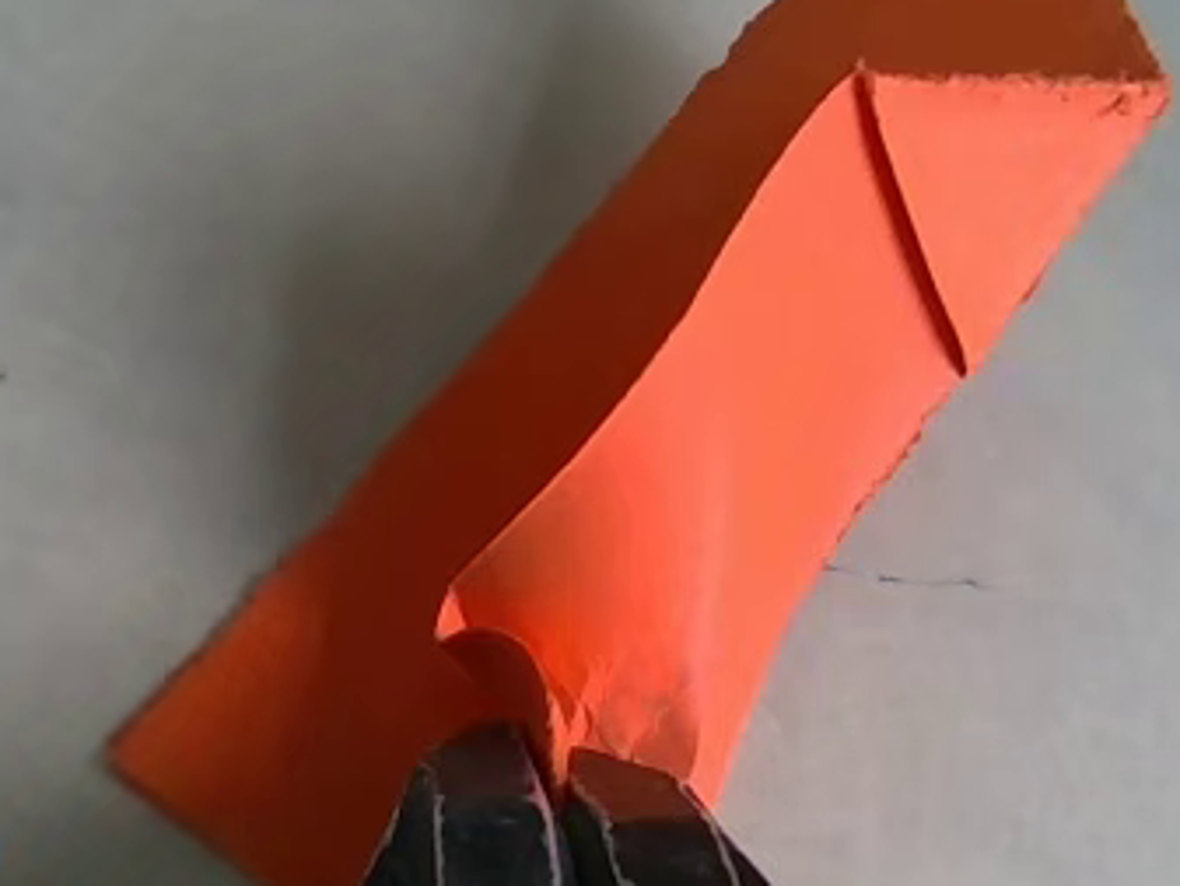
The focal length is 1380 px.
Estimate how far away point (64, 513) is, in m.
0.104
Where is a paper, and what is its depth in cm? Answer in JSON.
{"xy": [579, 555], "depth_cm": 10.4}
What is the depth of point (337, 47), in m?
0.142
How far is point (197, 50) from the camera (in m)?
0.133
